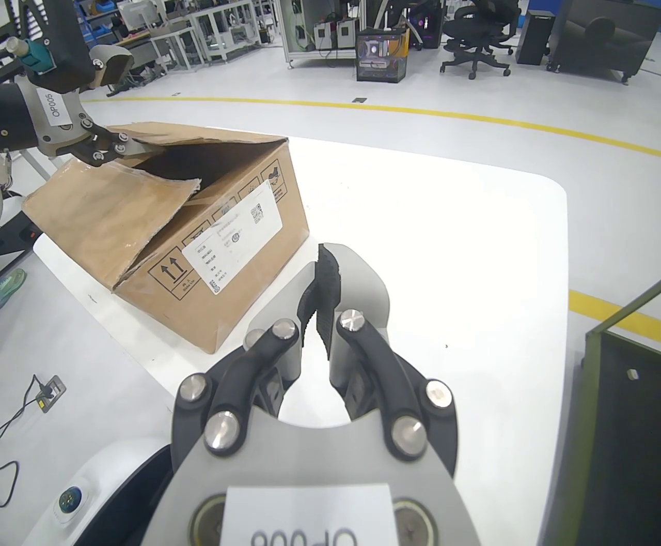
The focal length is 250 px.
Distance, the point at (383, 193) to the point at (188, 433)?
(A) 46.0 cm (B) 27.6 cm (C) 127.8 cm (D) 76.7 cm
A

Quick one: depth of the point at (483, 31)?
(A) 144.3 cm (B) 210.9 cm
B

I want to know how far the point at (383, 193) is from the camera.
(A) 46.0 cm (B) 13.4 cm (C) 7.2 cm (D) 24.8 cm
A

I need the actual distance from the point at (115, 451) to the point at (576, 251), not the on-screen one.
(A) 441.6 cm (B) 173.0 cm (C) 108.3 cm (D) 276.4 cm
B

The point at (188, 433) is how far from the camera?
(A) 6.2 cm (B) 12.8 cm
A

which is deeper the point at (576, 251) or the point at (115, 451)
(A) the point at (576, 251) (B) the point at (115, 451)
A

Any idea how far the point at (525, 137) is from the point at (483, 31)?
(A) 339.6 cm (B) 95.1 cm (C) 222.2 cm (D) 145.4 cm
D

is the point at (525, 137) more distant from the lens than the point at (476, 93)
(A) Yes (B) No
B

